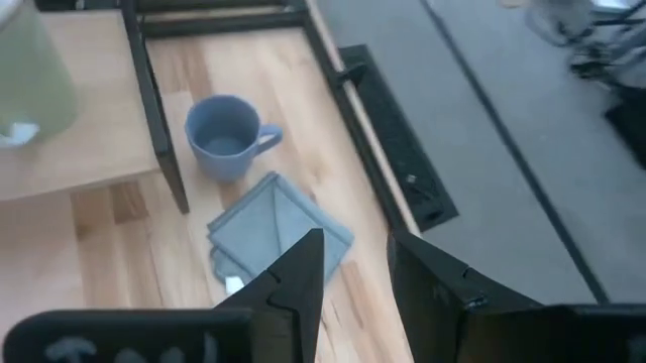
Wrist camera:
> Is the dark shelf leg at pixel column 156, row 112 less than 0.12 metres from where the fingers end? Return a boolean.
false
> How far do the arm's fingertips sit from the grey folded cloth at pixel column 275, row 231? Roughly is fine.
0.35 metres
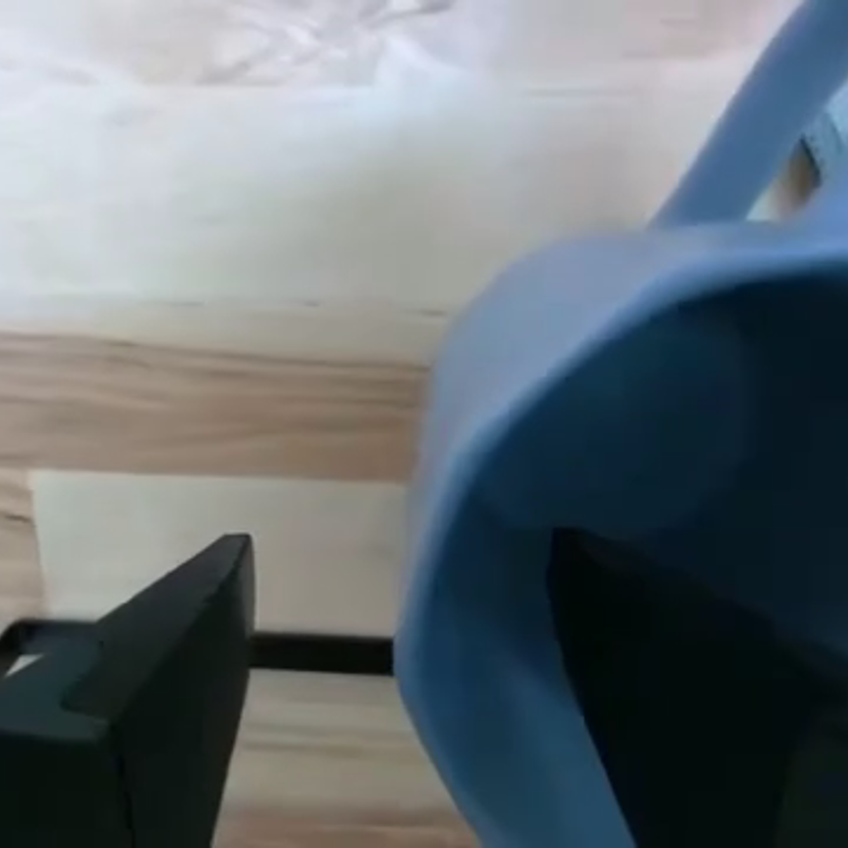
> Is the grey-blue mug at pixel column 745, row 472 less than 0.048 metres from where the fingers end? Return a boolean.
false
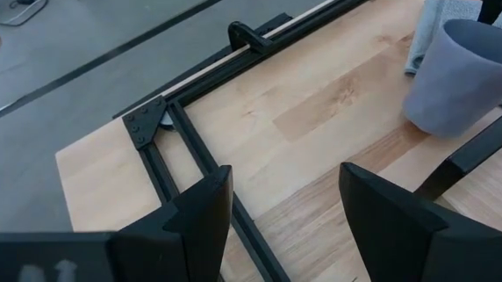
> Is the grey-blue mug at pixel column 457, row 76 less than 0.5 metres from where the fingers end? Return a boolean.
true
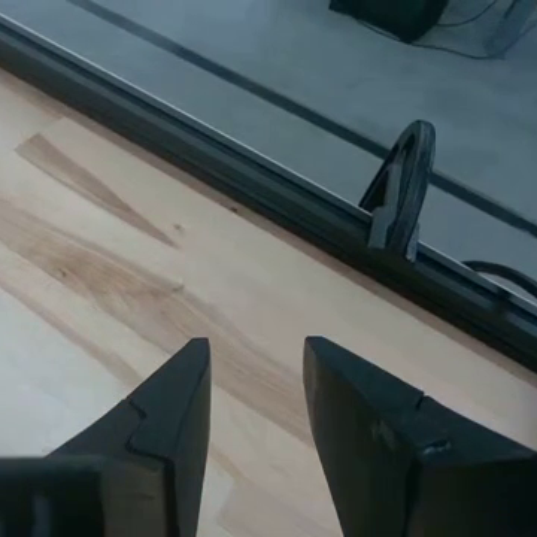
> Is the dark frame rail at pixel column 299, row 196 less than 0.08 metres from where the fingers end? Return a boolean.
false
